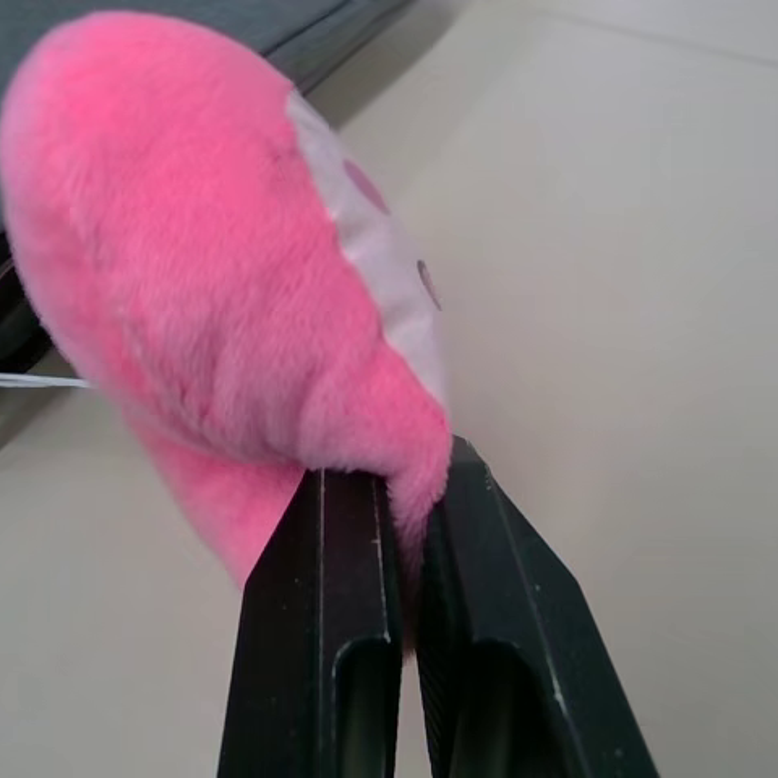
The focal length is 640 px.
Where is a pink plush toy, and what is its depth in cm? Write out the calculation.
Pixel: (219, 268)
Opposite edges: (44, 40), (422, 538)
Size in pixels = sqrt((422 - 44)^2 + (538 - 40)^2) = 625 px
True size: about 7.7 cm
Depth = focal length * true size / size in pixels = 640 * 7.7 / 625 = 7.9 cm
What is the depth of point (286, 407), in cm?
7.3
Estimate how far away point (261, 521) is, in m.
0.091
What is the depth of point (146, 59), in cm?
7.9
